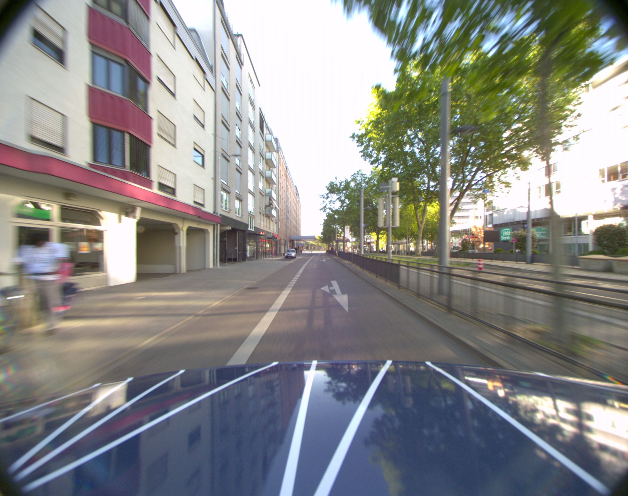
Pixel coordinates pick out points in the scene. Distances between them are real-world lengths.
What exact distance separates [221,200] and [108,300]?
42.6 ft

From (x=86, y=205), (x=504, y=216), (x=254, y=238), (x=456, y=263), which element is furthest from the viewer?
(x=504, y=216)

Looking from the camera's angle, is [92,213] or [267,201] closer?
[92,213]

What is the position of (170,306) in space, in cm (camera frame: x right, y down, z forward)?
(-422, 162, 645)

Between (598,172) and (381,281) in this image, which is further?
(598,172)

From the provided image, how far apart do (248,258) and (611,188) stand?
48.9 m

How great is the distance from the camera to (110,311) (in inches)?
231

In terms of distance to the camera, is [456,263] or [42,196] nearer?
[42,196]

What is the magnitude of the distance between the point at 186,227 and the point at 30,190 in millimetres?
7491

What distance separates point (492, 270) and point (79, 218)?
2303 cm

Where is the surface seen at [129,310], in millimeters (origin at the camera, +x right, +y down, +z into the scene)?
(-5041, 1623, 5980)

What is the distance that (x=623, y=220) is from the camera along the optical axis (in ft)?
95.9

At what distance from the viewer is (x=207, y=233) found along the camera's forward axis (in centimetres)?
1635

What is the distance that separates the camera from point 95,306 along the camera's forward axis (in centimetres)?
630

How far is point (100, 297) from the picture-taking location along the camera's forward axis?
7.26 metres

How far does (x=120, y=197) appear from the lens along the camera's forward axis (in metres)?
7.61

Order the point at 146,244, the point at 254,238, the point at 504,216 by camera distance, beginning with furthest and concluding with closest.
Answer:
the point at 504,216 → the point at 254,238 → the point at 146,244

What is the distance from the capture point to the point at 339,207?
2900cm

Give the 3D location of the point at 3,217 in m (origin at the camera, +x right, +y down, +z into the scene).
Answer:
(-7.97, -0.83, 5.64)

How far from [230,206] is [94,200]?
12.4 m

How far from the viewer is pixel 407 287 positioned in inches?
315

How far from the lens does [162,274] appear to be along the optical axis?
520 inches

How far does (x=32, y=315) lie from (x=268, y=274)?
416 inches
